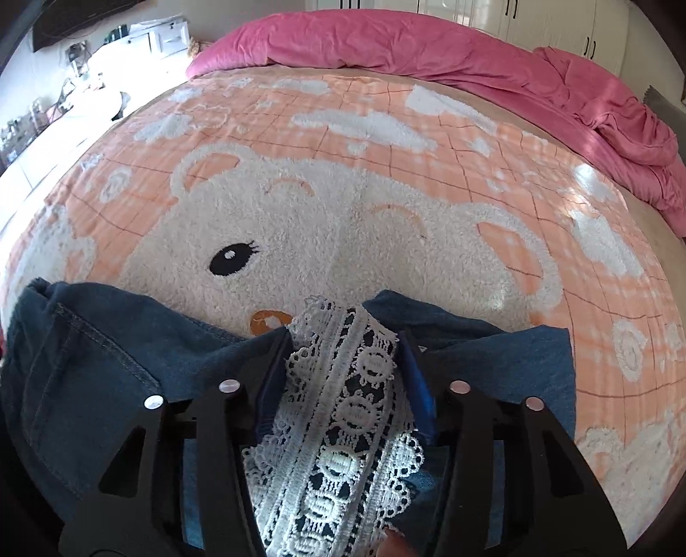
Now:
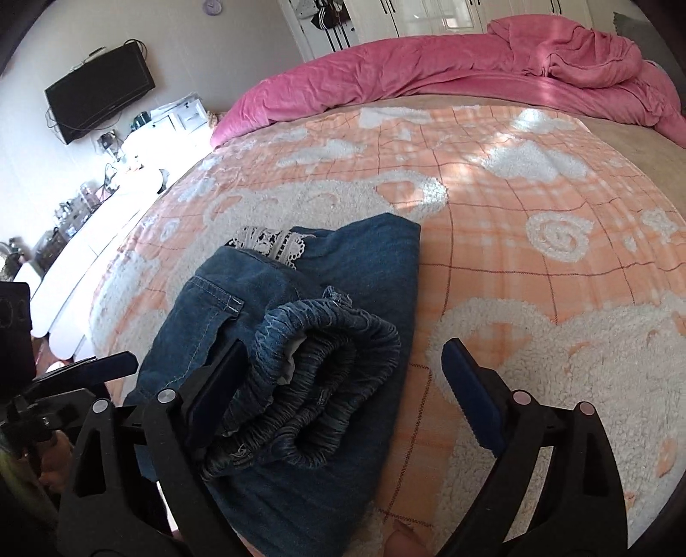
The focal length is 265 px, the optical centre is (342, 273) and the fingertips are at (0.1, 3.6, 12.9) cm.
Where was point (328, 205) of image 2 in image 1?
[415, 234]
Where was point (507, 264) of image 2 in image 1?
[607, 387]
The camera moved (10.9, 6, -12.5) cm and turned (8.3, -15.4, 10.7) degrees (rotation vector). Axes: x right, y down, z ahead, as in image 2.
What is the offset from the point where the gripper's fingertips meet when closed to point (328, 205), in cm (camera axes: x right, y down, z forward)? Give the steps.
Match in image 1: (415, 234)
Lens distortion: small
Corrected for the turn = (415, 234) rotated by (-8.3, 15.4, -10.7) degrees = (492, 249)
Parallax in x = 492 - 328 = 164 px
Pixels from centre = 492 - 342 = 150 px
Depth = (focal length · move right - pixels from centre · move ahead) / parallax = (265 · 10.9 - 150 · (-12.5)) / 164 = (2888.5 - (-1875)) / 164 = 4763.5 / 164 = 29.0 cm
Right of the camera ≈ -1.6 cm
Down from the camera ≈ -7.7 cm
From the fingertips = (right, down, depth) - fingertips = (-1.6, -7.7, 29.0) - (0.1, 3.6, 12.9) = (-1.7, -11.3, 16.1) cm
Would the fingertips close on that exact spot? no
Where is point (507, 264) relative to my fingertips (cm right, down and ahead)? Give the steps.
Match in image 1: (607, 387)
Lens distortion: too large to triangulate
Estimated depth ≈ 16.1 cm
Right of the camera ≈ 11.7 cm
Down from the camera ≈ -0.6 cm
From the fingertips = (right, down, depth) - fingertips = (11.7, -0.6, 16.1) - (0.1, 3.6, 12.9) = (11.6, -4.2, 3.2) cm
Would the fingertips close on that exact spot? no
